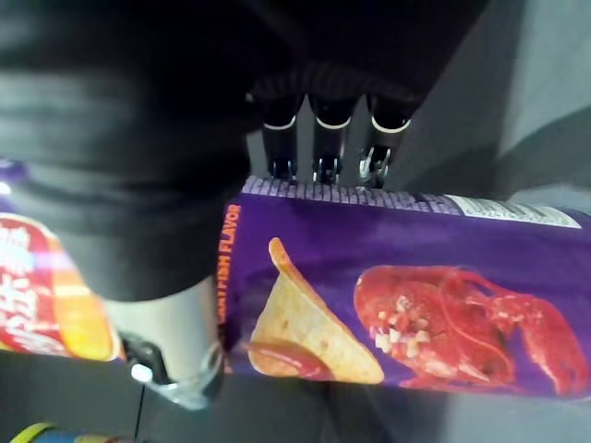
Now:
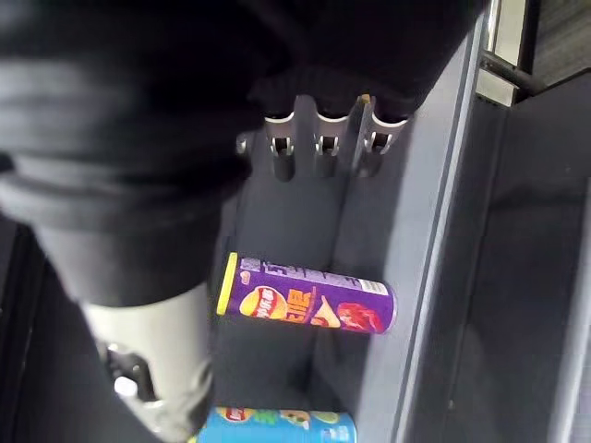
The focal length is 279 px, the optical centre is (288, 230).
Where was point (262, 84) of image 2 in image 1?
on the gripper
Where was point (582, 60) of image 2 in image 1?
out of view
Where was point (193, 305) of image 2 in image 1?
on the gripper
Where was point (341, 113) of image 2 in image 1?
on the gripper
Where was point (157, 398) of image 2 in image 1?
on the gripper
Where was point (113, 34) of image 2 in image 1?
on the gripper
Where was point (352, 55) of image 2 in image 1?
on the gripper
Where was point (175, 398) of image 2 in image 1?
on the gripper
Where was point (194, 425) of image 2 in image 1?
on the gripper
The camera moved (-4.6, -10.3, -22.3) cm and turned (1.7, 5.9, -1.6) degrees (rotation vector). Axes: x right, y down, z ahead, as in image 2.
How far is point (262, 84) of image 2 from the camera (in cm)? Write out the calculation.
In image 1: it moves with the camera, so can't triangulate
Estimated depth ≈ 6.1 cm
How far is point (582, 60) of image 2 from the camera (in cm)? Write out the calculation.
In image 1: out of view, so can't triangulate
Estimated depth ≈ 59.1 cm
